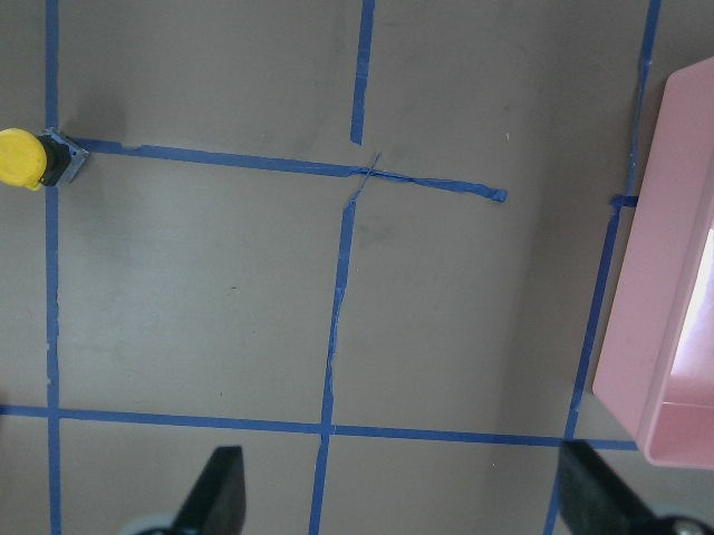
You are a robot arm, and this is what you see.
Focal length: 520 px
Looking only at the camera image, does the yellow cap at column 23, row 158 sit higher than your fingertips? Yes.
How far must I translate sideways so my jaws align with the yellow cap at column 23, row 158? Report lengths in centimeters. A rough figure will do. About 24 centimeters left.
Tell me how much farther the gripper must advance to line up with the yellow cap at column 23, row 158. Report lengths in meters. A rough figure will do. Looks like 0.20 meters.
